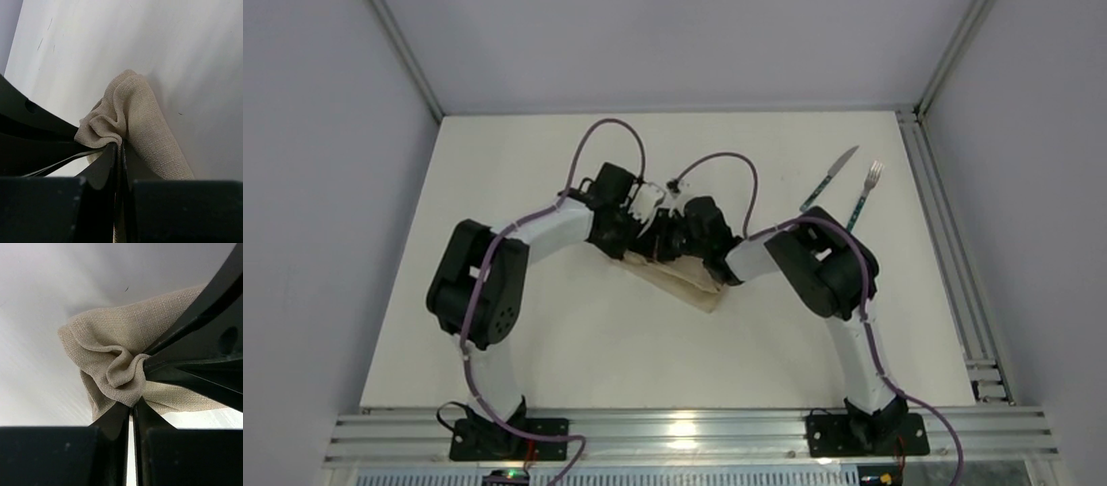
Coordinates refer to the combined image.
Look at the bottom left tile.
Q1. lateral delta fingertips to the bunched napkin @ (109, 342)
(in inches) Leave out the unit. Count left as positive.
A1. 0.5

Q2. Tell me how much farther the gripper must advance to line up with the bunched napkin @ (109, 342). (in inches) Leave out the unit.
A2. 0.4

